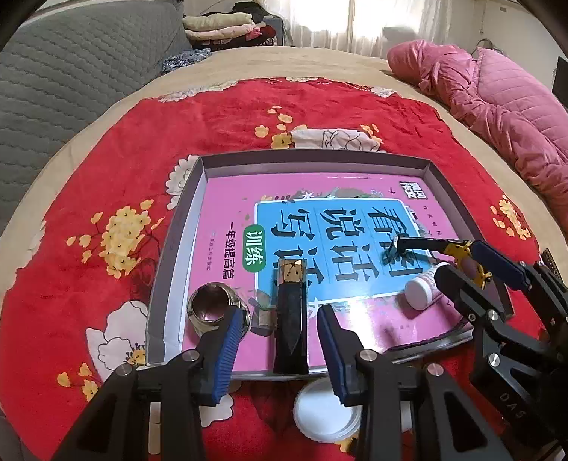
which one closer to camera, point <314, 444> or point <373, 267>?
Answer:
point <314, 444>
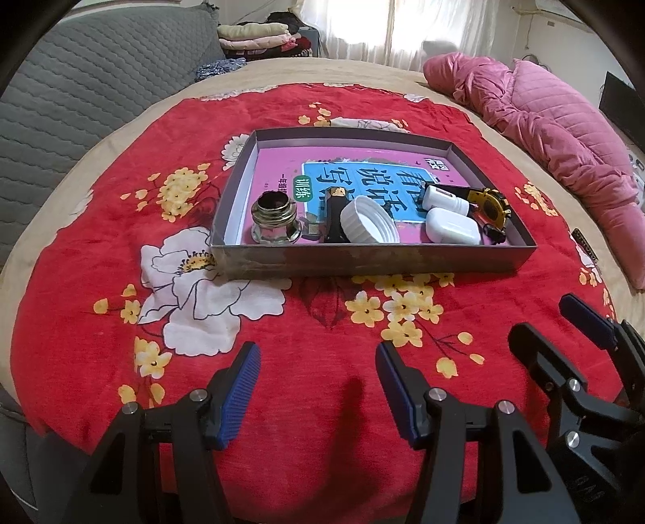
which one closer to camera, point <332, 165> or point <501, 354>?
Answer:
point <501, 354>
